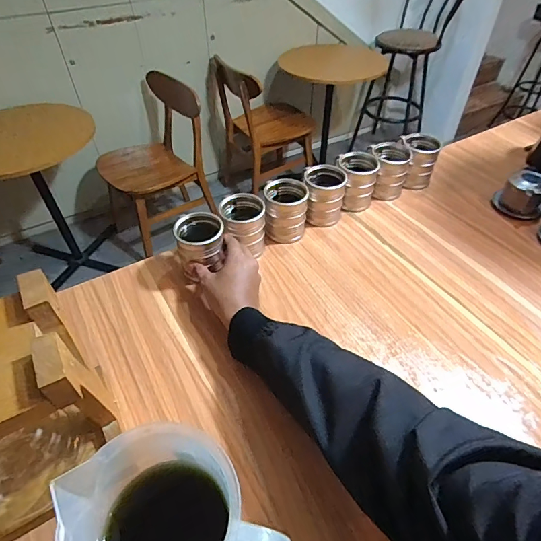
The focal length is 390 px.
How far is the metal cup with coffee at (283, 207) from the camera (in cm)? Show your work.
Opposite edges: (285, 178), (285, 244)
Actual size ≈ 11.6 cm
Size in pixels = 244 - 178 = 66 px
Distance from the camera = focal length · actual size / size in pixels = 390 · 11.6 / 66 = 68.5 cm
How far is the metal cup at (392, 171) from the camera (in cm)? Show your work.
Opposite edges: (389, 141), (389, 200)
Actual size ≈ 11.7 cm
Size in pixels = 200 - 141 = 59 px
Distance from the camera = focal length · actual size / size in pixels = 390 · 11.7 / 59 = 77.3 cm
